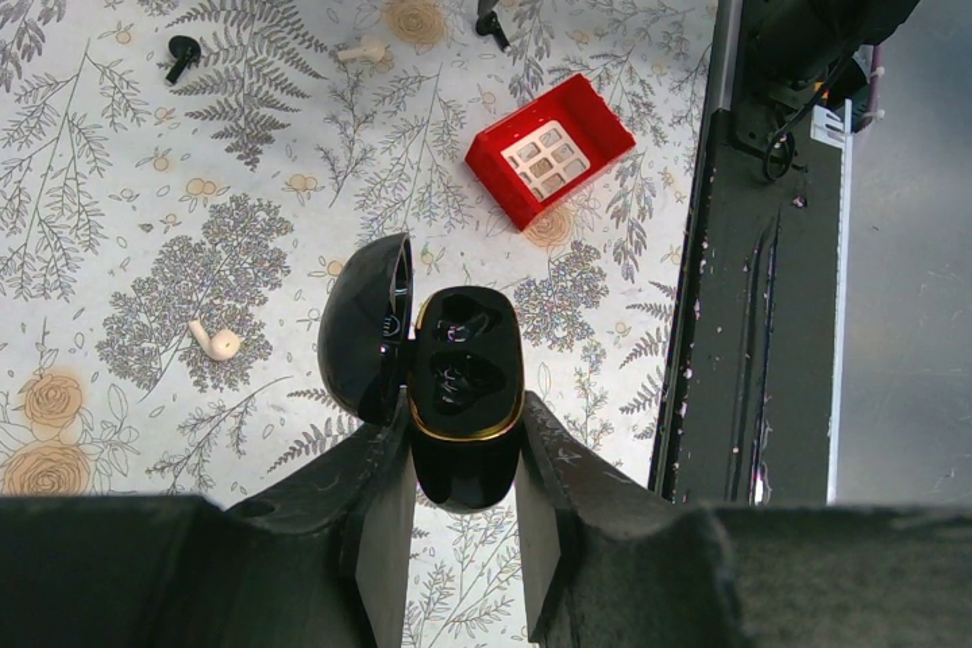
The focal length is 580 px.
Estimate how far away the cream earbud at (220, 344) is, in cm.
32.8
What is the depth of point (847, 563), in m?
0.031
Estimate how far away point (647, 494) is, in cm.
8.2
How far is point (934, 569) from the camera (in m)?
0.031
